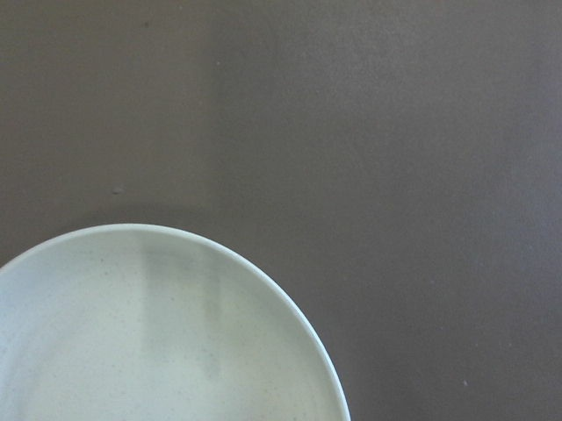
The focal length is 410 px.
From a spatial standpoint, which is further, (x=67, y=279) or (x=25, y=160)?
(x=25, y=160)

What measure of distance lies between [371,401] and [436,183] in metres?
0.106

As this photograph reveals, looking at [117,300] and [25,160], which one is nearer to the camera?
[117,300]

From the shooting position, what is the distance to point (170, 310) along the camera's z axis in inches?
7.84

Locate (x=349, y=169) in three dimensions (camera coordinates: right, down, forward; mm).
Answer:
(33, -20, 200)

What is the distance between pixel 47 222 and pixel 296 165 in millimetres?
136

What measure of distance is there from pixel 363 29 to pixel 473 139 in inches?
3.09

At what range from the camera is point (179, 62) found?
218 millimetres

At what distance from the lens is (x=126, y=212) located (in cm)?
21.2

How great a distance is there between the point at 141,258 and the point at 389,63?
0.155 meters

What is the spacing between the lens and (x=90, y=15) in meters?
0.228

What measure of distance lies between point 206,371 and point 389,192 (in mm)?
123

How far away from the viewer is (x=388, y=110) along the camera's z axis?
20.1 cm

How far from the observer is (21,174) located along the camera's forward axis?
8.74 inches

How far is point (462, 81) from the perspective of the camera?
0.199 metres

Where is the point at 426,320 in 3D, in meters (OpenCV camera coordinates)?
(0.067, 0.051, 0.187)

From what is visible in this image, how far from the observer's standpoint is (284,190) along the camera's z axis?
0.203 m

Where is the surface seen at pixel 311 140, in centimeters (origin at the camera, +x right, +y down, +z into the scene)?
(1.5, -3.4, 20.4)

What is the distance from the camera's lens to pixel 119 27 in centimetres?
22.5

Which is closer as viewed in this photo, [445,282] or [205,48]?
[445,282]

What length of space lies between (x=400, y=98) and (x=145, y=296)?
16.0 cm
